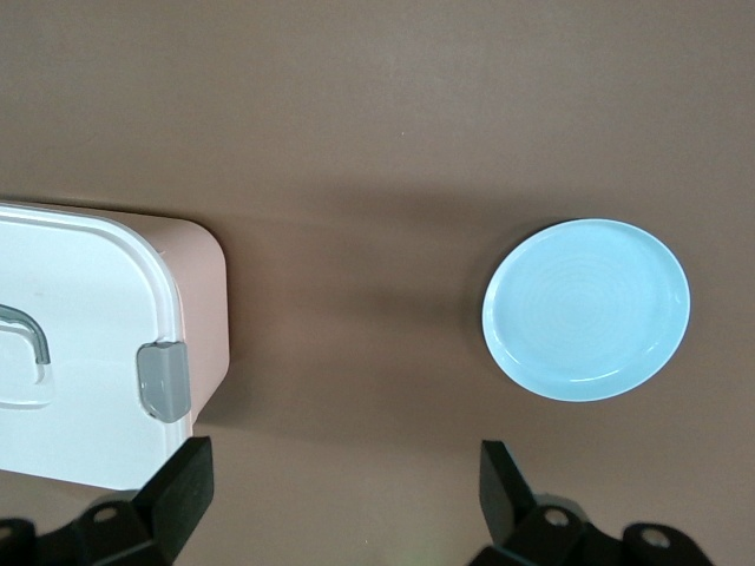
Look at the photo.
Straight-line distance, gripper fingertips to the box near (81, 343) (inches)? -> 11.3in.
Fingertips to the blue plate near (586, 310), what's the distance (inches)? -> 13.7in.
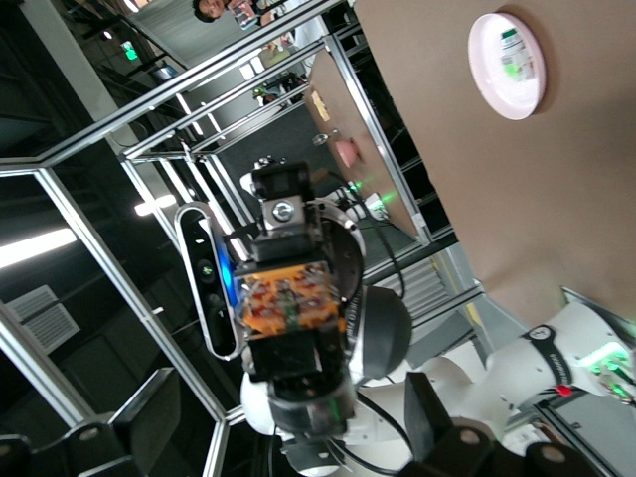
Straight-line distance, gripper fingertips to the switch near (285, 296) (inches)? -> 2.1in.
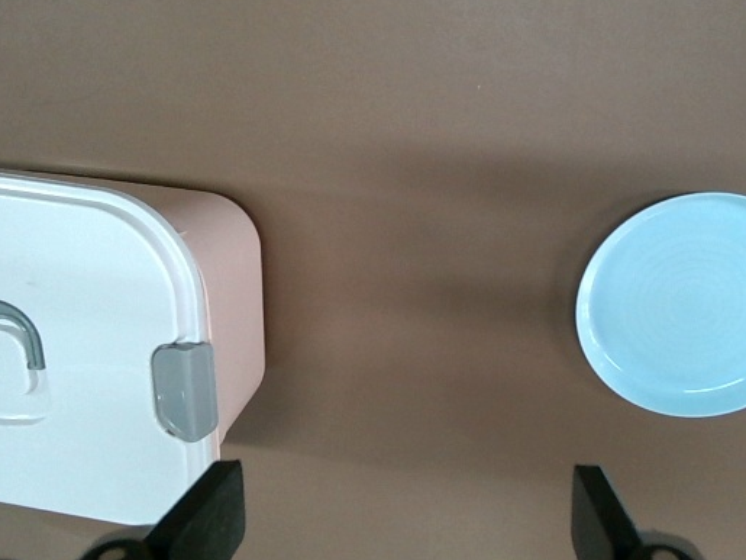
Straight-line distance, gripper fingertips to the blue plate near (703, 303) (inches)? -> 13.7in.
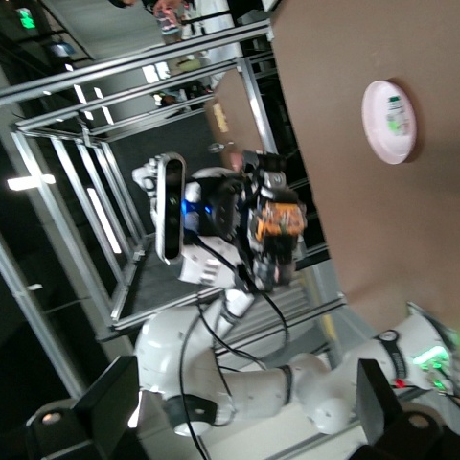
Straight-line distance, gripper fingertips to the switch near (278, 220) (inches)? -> 7.9in.
